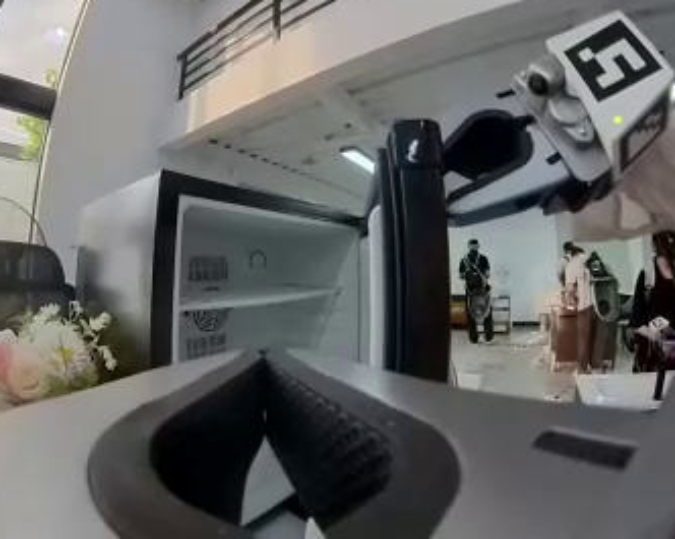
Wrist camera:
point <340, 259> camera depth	24.2 inches
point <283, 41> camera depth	76.0 inches
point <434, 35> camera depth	58.1 inches
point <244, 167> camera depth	159.9 inches
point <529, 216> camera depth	227.5 inches
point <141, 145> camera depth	107.5 inches
